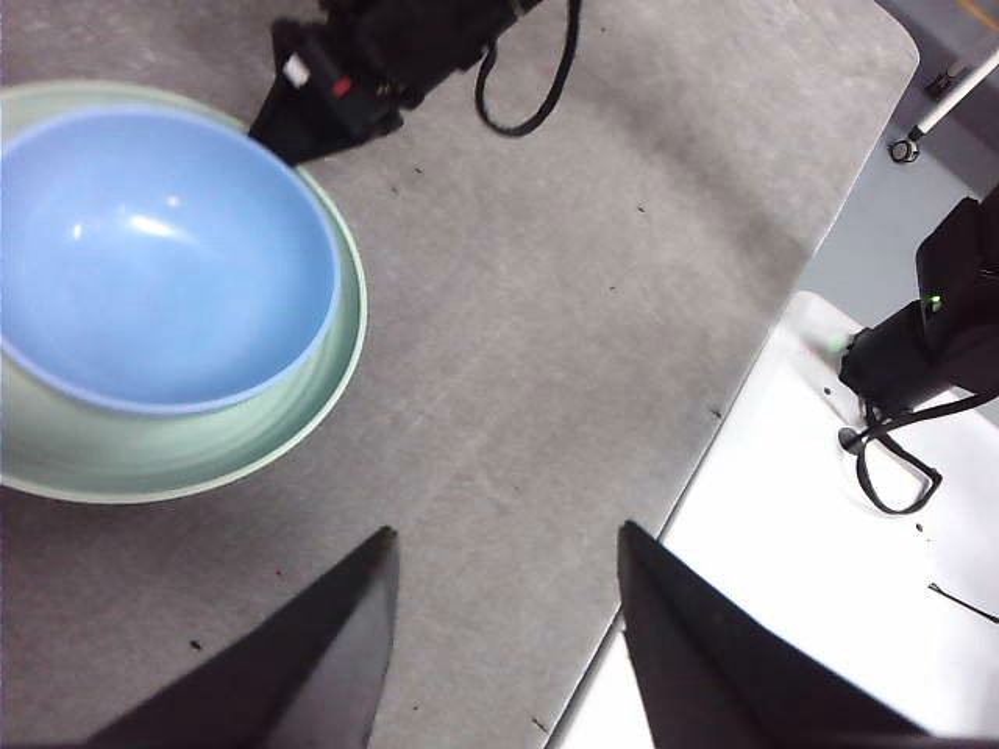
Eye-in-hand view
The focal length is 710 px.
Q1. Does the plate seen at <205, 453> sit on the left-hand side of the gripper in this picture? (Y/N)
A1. Y.

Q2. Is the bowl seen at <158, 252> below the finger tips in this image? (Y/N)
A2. N.

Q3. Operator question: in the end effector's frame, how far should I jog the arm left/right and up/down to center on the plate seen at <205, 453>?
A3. You'd move 128 millimetres to the left and 63 millimetres down.

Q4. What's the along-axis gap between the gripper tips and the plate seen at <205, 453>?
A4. Close to 161 millimetres.

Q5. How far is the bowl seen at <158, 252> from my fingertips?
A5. 268 millimetres away.

